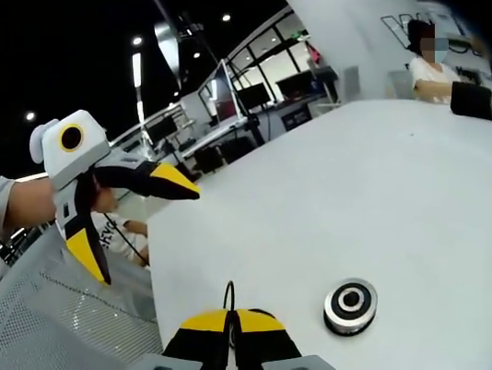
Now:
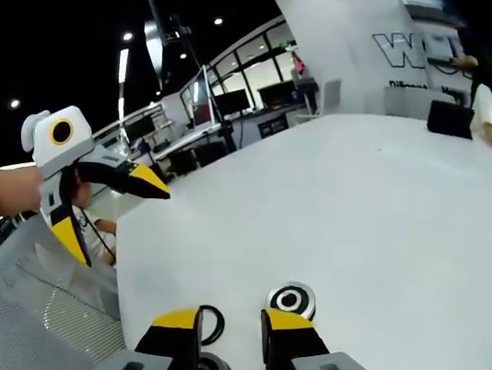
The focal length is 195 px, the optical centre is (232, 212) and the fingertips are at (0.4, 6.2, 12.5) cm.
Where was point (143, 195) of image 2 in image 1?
[168, 196]
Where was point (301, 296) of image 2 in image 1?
[364, 295]
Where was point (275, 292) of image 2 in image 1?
[335, 290]
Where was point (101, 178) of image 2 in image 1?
[121, 182]
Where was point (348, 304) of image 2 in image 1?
[408, 301]
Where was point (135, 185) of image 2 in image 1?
[159, 185]
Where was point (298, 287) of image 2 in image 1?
[359, 284]
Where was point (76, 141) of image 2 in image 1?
[88, 146]
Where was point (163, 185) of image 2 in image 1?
[191, 184]
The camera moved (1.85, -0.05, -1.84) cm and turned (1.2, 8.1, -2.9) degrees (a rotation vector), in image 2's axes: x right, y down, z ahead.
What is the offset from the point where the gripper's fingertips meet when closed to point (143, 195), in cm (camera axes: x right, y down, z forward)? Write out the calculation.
Match in image 1: (168, 196)
Lens distortion: small
With the camera's turn undone = (168, 196) rotated by (-1.2, -8.1, 2.9) degrees = (137, 195)
Shift in x = 137 − 143 = -6 px, too small to triangulate
Depth by eye ≈ 17.6 cm
Right of the camera ≈ -8.7 cm
Down from the camera ≈ -1.7 cm
Offset = (right, down, depth) − fingertips = (-8.7, -1.7, 17.6) − (0.4, 6.2, 12.5) = (-9.1, -7.9, 5.1) cm
Between the fingers? no
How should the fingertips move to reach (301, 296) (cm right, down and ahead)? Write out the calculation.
Match in image 1: (364, 295)
Lens distortion: too large to triangulate
Depth by eye ≈ 13.9 cm
Right of the camera ≈ 5.6 cm
Down from the camera ≈ 6.7 cm
Offset = (right, down, depth) − fingertips = (5.6, 6.7, 13.9) − (0.4, 6.2, 12.5) = (5.2, 0.5, 1.4) cm
Between the fingers? no
